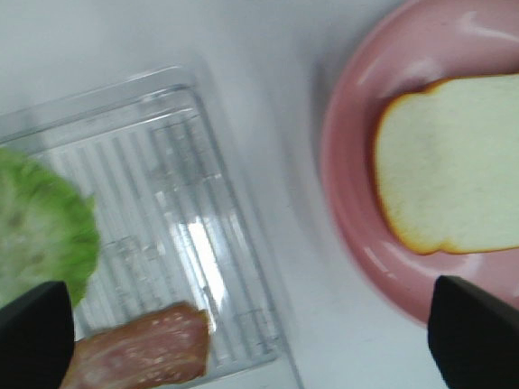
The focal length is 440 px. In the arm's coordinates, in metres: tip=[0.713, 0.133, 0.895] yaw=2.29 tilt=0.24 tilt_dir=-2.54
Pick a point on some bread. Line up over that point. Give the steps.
Bread: pixel (458, 145)
Going straight down, the gripper lands at: (238, 212)
Gap right in the image ~ 0.122 m
Gap up in the image ~ 0.044 m
Image right, in the arm's axes = (cos(yaw), sin(yaw)) = (cos(2.29), sin(2.29)) = (-0.659, 0.752)
Image up, in the arm's axes = (-sin(yaw), cos(yaw)) = (-0.752, -0.659)
Move = gap right * image right + gap up * image up = 0.122 * (-0.659, 0.752) + 0.044 * (-0.752, -0.659) = (-0.113, 0.063) m
New position = tip + move = (0.713, 0.133) + (-0.113, 0.063) = (0.600, 0.196) m
Length of the move = sqrt((-0.113)**2 + 0.063**2) = 0.129 m
Lined up before the move (within 0.02 m)? 0.129 >= 0.02, so no
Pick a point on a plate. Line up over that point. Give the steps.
Plate: pixel (436, 37)
Going straight down, the gripper lands at: (238, 212)
Gap right in the image ~ 0.115 m
Gap up in the image ~ 0.107 m
Image right, in the arm's axes = (cos(yaw), sin(yaw)) = (cos(2.29), sin(2.29)) = (-0.659, 0.752)
Image up, in the arm's axes = (-sin(yaw), cos(yaw)) = (-0.752, -0.659)
Move = gap right * image right + gap up * image up = 0.115 * (-0.659, 0.752) + 0.107 * (-0.752, -0.659) = (-0.156, 0.016) m
New position = tip + move = (0.713, 0.133) + (-0.156, 0.016) = (0.557, 0.149) m
Length of the move = sqrt((-0.156)**2 + 0.016**2) = 0.157 m
Lined up before the move (within 0.02 m)? 0.157 >= 0.02, so no
